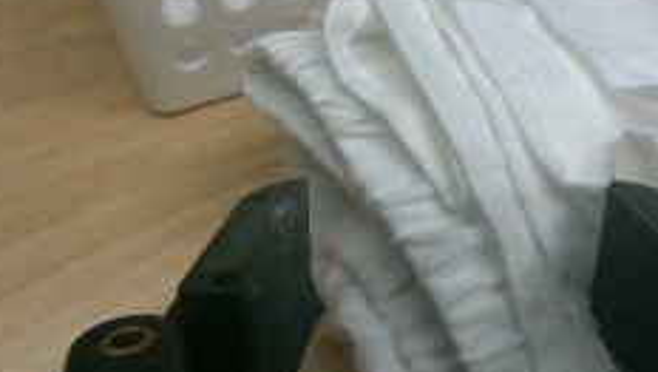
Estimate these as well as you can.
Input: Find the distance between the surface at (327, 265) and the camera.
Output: 14.2 centimeters
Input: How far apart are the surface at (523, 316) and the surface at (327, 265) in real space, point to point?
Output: 5.3 centimeters
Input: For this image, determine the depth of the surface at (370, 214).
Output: 12.2 centimeters
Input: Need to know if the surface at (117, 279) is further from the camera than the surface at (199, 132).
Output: no
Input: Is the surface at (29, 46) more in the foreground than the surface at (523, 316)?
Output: no
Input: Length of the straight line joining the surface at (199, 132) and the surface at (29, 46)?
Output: 6.5 centimeters
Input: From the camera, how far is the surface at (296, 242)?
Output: 9.9 centimeters
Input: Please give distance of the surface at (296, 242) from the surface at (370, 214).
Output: 2.7 centimeters
